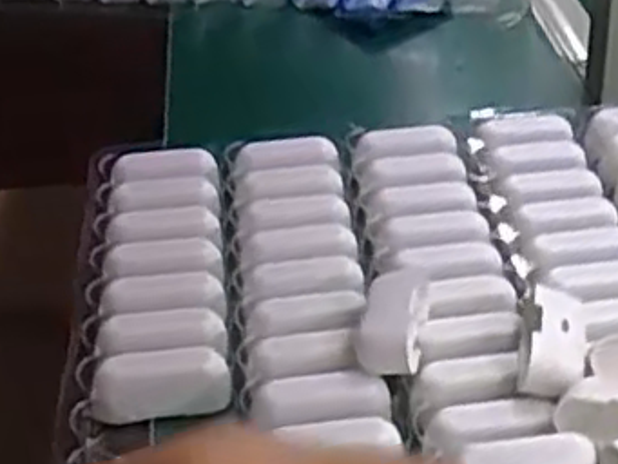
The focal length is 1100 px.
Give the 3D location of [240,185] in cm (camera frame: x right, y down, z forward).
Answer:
(-4.0, -2.7, 64.9)

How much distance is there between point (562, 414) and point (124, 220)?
0.280m

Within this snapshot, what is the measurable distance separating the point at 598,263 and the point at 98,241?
273 millimetres

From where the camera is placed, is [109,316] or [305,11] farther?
[305,11]

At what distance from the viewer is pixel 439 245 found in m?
0.588

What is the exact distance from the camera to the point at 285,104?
953 mm

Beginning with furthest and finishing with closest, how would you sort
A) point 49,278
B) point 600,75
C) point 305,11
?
1. point 49,278
2. point 305,11
3. point 600,75

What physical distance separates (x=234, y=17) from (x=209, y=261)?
1.230 ft

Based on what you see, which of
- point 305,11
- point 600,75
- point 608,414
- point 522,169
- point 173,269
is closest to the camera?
point 608,414

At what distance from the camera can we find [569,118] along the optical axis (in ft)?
2.273

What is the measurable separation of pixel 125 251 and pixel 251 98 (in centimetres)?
40.5

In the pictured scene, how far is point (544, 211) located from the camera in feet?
1.987

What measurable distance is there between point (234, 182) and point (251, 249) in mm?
68

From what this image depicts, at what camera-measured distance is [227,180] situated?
65.4cm

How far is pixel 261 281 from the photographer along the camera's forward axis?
0.576m

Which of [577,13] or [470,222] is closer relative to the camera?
[470,222]

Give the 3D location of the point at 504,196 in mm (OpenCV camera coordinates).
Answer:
(112, -20, 628)

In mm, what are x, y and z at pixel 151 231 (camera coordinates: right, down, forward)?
(-86, 0, 612)

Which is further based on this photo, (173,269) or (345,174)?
(345,174)

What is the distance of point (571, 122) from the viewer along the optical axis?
68.8 centimetres

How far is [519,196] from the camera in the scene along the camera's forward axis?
622 mm

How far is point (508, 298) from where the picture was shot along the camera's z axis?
0.549 m

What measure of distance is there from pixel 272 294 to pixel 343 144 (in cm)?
14.4
